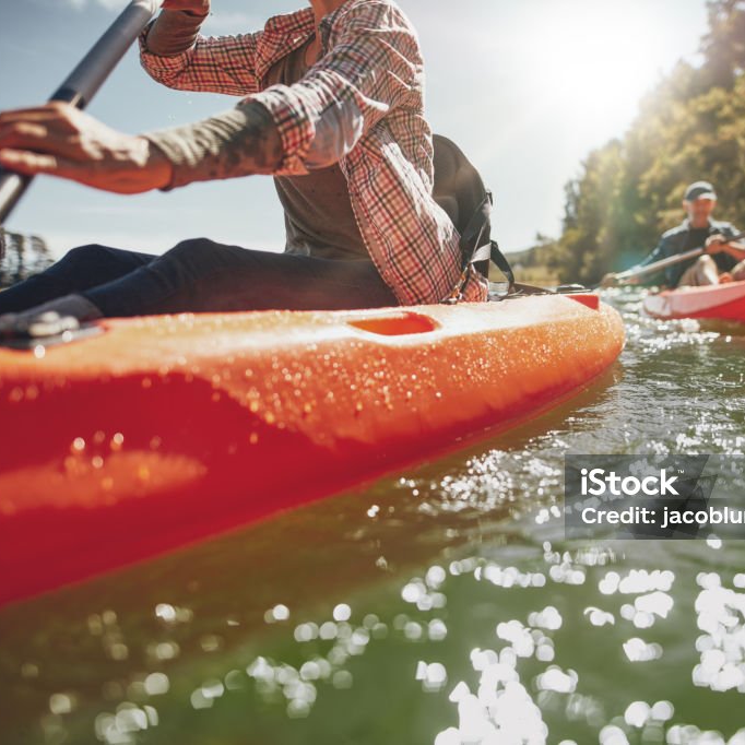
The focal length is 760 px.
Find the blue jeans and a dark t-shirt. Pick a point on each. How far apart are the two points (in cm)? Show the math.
Blue jeans: at (193, 282), depth ≈ 132.8 cm
Dark t-shirt: at (316, 194), depth ≈ 160.5 cm
Offset across the image ≈ 27.3 cm
Depth offset = 160.5 − 132.8 = 27.7 cm
Total distance = √(offset across the image² + depth offset²) = √(27.3² + 27.7²) = 38.9 cm
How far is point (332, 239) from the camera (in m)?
1.663
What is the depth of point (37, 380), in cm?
94.8
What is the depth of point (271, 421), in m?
1.136
